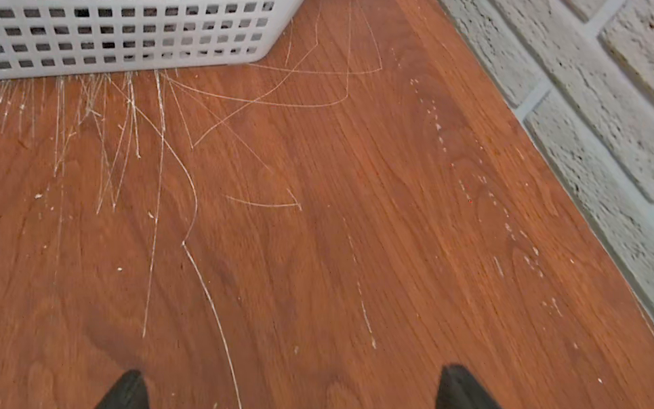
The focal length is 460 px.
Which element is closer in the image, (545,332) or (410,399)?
(410,399)

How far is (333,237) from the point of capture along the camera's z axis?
25.8cm

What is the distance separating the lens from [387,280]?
255 millimetres

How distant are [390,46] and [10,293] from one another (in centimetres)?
28.8

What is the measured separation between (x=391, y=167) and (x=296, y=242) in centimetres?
8.3

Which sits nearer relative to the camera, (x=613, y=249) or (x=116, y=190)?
(x=116, y=190)

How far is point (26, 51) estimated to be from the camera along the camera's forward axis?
21.6 cm

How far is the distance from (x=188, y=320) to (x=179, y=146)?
92 mm

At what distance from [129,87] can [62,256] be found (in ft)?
0.340

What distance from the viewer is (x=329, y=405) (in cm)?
21.6

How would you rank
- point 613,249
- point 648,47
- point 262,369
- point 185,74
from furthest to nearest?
point 613,249, point 648,47, point 185,74, point 262,369

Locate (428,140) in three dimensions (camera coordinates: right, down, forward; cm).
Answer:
(6.8, -4.2, 31.4)

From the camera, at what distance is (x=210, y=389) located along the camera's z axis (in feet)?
0.669

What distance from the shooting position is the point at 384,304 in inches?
9.77

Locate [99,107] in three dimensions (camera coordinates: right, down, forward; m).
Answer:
(-0.132, -0.053, 0.251)

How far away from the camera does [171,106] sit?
0.267 metres

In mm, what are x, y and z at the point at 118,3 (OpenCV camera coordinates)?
(-99, -89, 199)

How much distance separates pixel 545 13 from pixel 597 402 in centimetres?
26.9

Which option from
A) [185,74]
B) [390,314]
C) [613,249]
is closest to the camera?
[390,314]

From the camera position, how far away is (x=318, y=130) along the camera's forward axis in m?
0.290

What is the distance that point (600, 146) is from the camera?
357 millimetres

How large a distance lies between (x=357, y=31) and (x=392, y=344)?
8.76 inches
